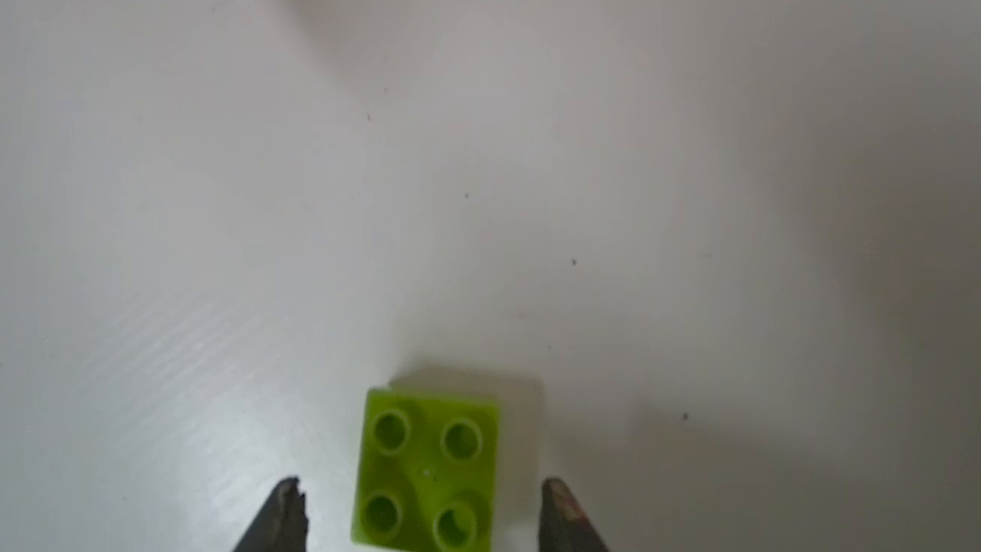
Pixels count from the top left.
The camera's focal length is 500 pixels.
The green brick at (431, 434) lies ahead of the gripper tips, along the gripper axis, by 2 centimeters.
